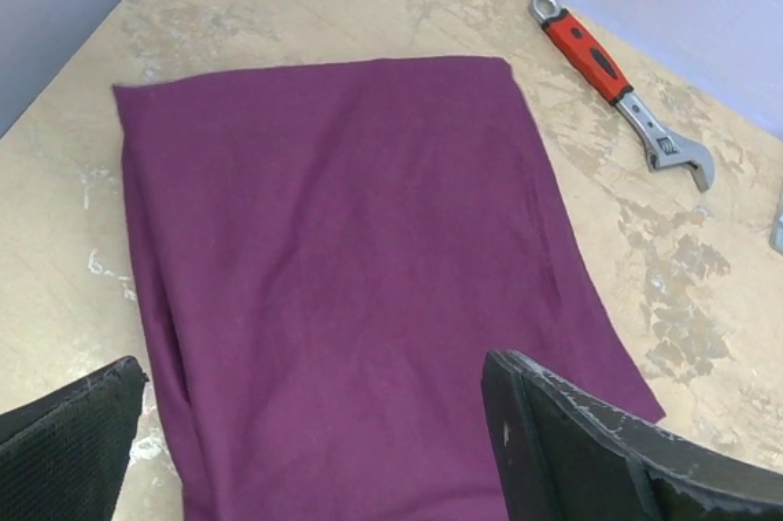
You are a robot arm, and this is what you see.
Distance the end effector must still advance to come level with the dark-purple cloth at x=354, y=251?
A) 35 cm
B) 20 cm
B) 20 cm

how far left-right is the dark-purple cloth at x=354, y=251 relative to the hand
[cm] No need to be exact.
1 cm to the right

